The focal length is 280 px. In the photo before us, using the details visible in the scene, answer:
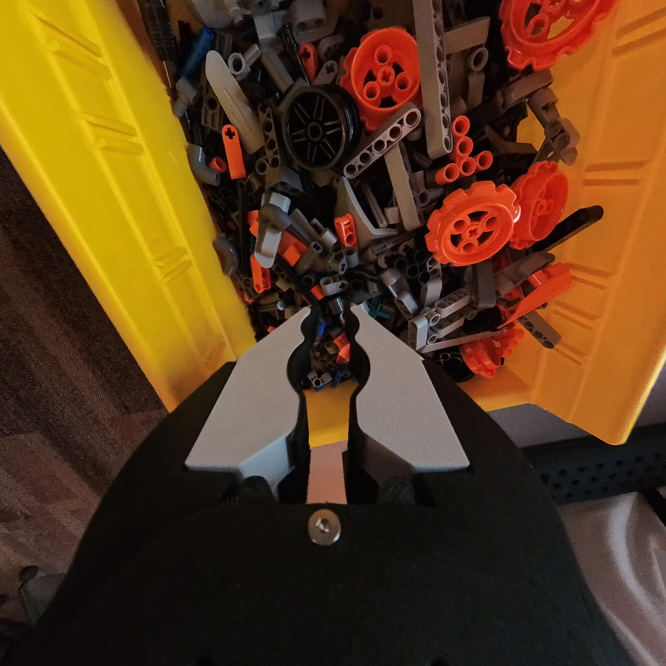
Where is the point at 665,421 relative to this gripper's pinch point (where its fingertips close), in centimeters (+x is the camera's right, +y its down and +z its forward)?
(37.2, 11.3, 16.0)

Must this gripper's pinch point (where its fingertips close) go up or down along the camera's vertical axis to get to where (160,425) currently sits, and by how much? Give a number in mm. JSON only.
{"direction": "down", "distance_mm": 39}

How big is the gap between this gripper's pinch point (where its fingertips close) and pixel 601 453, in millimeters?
355

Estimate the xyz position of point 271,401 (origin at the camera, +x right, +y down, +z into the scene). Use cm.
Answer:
(-1.8, 2.0, 8.0)

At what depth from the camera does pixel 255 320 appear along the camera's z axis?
0.649ft

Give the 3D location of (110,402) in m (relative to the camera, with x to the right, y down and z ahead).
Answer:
(-0.848, 0.264, 1.066)

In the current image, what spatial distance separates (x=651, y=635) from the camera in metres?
0.251

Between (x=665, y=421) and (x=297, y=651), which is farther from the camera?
(x=665, y=421)

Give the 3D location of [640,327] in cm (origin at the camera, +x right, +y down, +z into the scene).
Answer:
(14.2, -0.2, 12.9)

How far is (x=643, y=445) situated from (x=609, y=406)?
250 mm

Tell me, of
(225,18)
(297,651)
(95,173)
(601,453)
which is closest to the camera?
(297,651)

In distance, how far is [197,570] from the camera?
0.148 ft

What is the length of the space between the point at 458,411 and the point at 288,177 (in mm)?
130

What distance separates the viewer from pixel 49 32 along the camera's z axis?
8.0 cm

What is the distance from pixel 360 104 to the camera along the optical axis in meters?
0.122

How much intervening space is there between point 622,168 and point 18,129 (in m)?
0.207

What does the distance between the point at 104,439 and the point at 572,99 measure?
1.556m

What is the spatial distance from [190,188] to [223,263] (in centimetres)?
4.0

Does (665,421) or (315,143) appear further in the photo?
(665,421)

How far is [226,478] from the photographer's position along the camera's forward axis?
0.062 meters

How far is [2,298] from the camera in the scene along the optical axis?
853mm

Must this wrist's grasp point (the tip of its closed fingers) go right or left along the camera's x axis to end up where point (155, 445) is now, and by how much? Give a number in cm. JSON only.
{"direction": "left", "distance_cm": 4.3}

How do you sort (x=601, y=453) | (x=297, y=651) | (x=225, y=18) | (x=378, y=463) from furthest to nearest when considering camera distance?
(x=601, y=453)
(x=225, y=18)
(x=378, y=463)
(x=297, y=651)

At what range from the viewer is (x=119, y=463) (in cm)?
121.2

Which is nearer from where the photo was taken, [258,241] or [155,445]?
[155,445]

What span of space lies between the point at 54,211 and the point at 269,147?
0.099m

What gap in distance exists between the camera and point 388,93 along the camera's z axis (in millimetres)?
126
